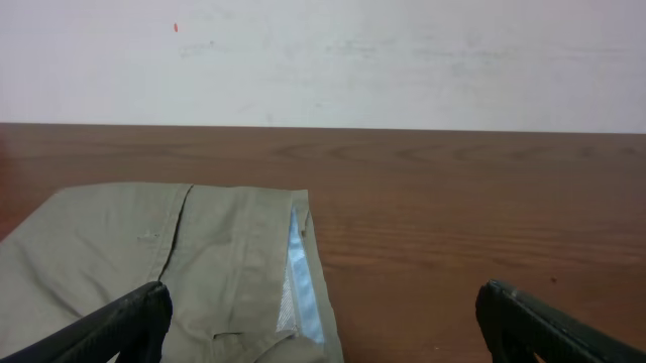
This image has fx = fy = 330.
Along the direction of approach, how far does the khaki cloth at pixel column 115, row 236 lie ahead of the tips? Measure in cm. 17.3 centimetres
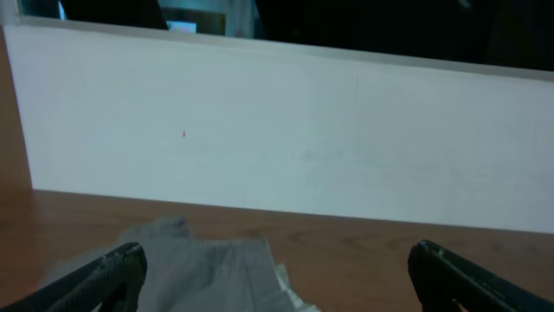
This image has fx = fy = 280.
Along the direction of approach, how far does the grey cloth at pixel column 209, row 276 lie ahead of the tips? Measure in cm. 18.3 centimetres
